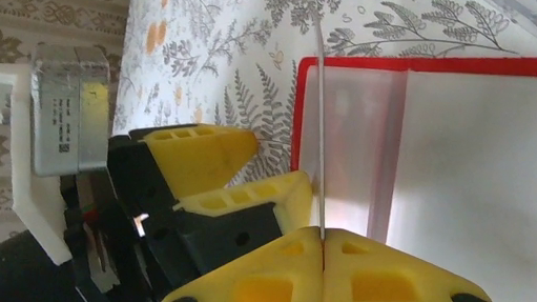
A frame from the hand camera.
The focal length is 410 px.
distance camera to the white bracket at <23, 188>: 14.0 centimeters
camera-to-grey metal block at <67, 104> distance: 13.9 centimeters
